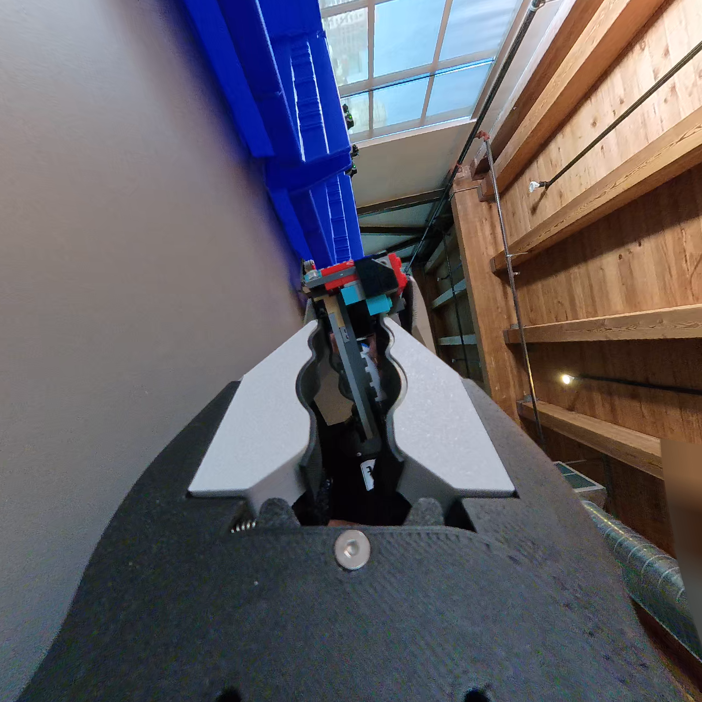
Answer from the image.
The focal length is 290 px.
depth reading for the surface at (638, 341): 2.84 m
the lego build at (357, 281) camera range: 0.14 m
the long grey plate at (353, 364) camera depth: 0.13 m
